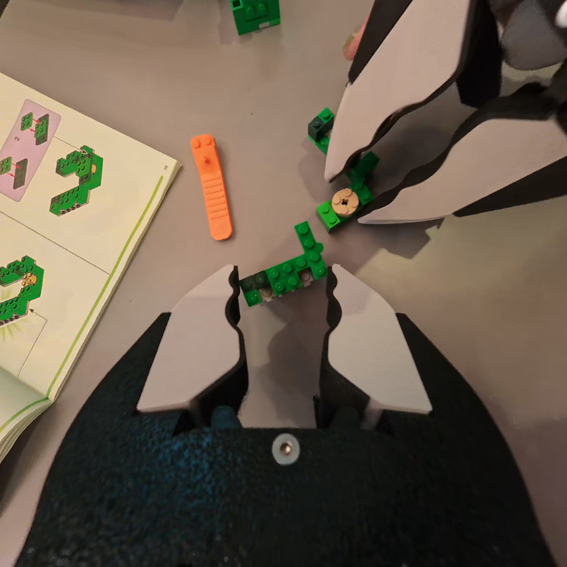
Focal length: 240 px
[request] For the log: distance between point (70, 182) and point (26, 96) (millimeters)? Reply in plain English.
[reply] Around 79 mm, point to point.
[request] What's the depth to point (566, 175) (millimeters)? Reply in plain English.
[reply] About 81 mm from the camera.
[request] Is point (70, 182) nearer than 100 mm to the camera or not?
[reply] no
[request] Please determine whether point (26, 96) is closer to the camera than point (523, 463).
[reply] no
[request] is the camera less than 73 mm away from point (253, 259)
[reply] no
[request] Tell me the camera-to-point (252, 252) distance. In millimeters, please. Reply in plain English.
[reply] Around 168 mm.
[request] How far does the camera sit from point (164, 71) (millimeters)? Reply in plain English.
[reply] The depth is 179 mm.
